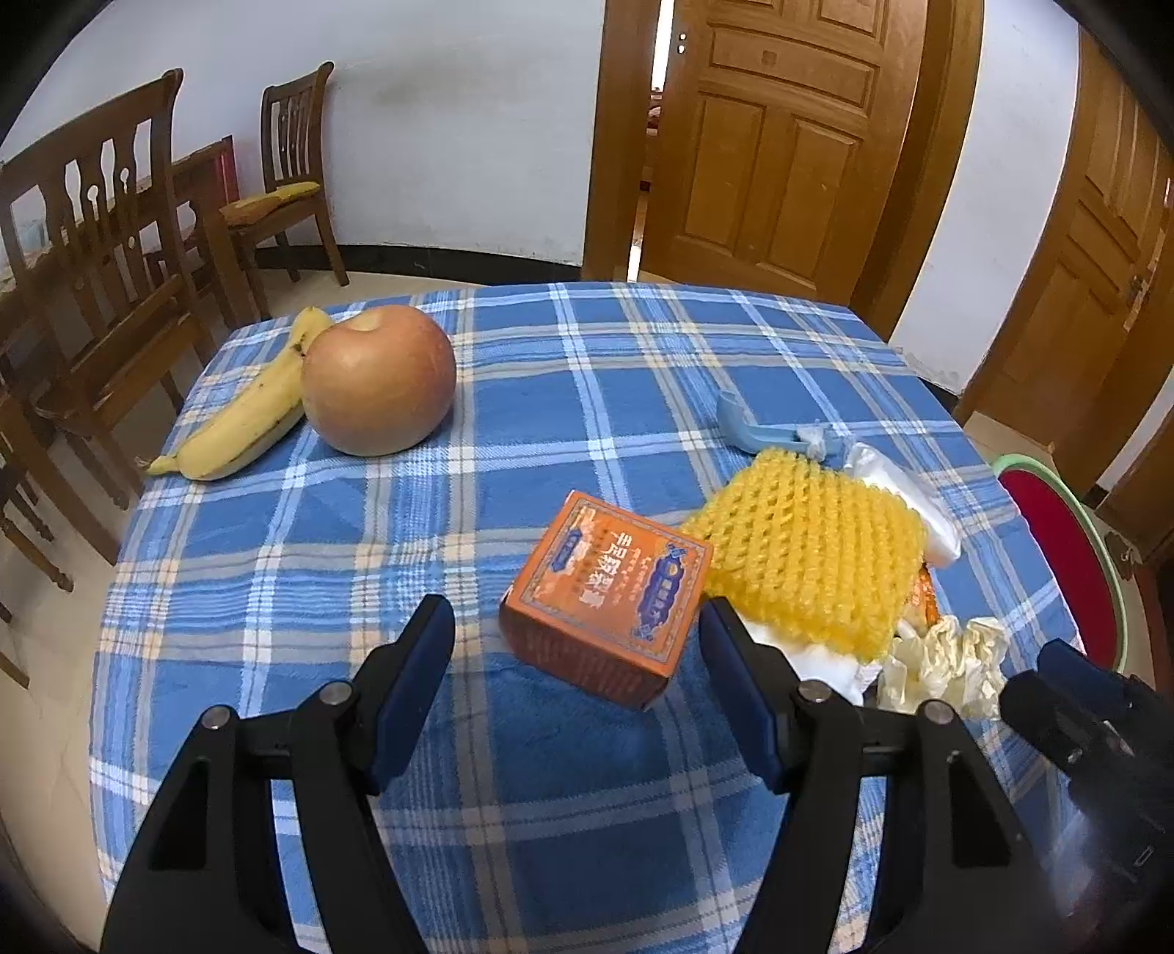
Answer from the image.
the orange box width across (centimeters) ... 4.7
deeper of the banana and the orange box ... banana
the silvery white wrapper at [866, 465] camera depth (centimeters) ... 16.6
